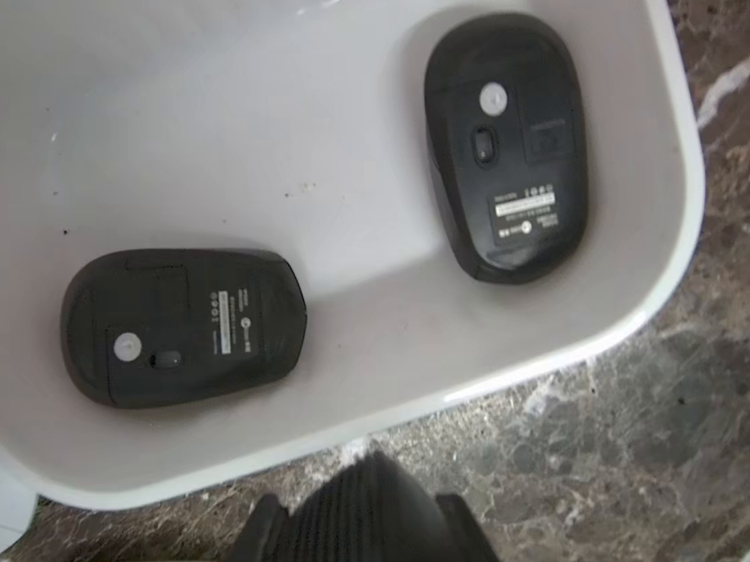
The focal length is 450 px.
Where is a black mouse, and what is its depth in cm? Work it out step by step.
Position in the image: (504, 101)
Opposite edges: (433, 158), (585, 138)
Size in pixels = √((585 - 433)² + (158 - 138)²) = 153 px
Actual size ≈ 5.7 cm
Distance from the camera = focal length × actual size / size in pixels = 450 × 5.7 / 153 = 16.8 cm
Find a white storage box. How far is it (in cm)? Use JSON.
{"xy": [158, 82], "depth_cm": 19.7}
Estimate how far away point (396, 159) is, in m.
0.20
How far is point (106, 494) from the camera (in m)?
0.15
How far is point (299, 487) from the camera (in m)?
0.21
